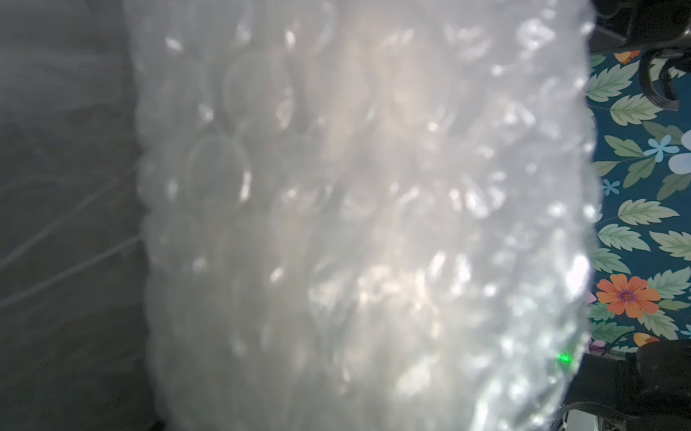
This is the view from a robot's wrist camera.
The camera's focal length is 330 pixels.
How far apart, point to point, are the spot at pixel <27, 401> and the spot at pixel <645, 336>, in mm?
877 millimeters
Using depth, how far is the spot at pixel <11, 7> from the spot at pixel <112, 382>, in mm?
78 millimeters
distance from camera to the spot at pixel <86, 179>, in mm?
70 millimeters
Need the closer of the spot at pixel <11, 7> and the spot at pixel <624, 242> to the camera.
the spot at pixel <11, 7>
